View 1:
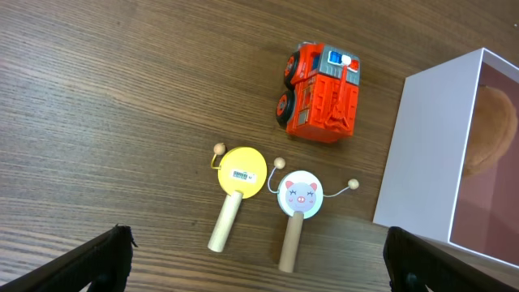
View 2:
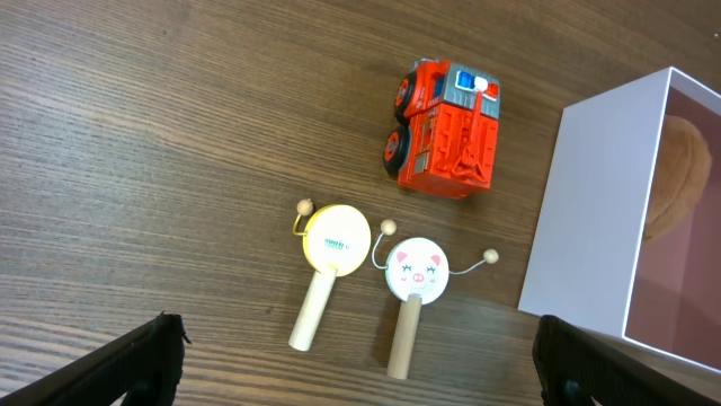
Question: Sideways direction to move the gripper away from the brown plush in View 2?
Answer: left

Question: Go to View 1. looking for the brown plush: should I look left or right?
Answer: right

